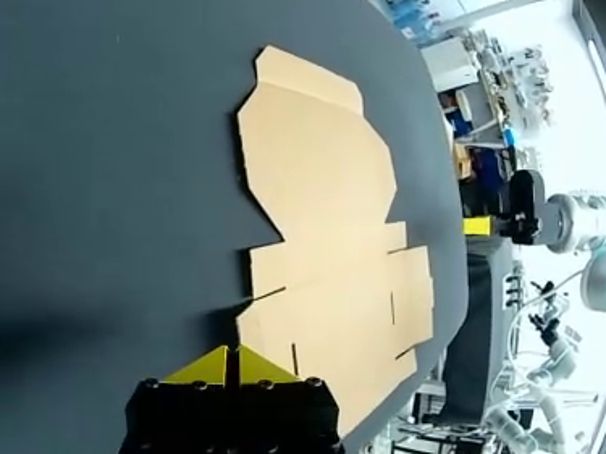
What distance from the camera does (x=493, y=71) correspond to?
3676 millimetres

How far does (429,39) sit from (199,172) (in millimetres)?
4016

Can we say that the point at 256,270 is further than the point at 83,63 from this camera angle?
Yes

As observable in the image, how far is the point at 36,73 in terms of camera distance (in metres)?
0.13

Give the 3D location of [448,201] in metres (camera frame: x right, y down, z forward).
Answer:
(0.316, -0.054, 0.689)

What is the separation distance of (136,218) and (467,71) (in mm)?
4019

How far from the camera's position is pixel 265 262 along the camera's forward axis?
0.25m

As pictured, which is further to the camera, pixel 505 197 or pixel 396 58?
pixel 505 197

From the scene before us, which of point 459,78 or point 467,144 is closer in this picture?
point 459,78

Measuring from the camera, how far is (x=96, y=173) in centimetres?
16.2

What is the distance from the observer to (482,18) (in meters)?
3.27

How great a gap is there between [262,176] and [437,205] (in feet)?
1.49

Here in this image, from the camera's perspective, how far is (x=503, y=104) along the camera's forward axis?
12.437 ft

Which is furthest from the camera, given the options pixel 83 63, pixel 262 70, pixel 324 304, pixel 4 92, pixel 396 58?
pixel 396 58

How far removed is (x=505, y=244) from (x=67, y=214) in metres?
1.90

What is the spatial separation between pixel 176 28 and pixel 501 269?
163.9 centimetres

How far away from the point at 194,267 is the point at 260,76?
17.5 cm

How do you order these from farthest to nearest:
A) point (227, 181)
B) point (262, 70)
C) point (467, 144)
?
point (467, 144) > point (262, 70) > point (227, 181)

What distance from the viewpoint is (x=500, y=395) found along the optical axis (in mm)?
1574

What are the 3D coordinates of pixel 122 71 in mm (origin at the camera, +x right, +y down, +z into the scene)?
(-111, -101, 179)

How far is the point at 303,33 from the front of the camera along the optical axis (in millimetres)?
346

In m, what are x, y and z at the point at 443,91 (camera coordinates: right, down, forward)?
(1.774, -1.601, 3.680)

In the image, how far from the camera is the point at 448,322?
2.062ft
